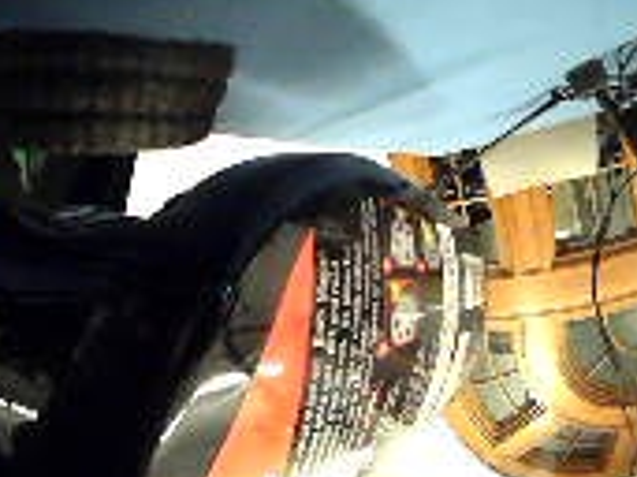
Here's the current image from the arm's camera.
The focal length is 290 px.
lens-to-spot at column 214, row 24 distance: 7.2cm
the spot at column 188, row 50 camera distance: 7.8cm
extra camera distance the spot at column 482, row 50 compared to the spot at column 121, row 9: 5.5cm
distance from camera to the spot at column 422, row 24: 8.7cm
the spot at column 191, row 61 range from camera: 8.0cm
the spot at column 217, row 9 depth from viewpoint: 6.6cm
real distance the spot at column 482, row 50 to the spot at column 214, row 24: 12.4cm
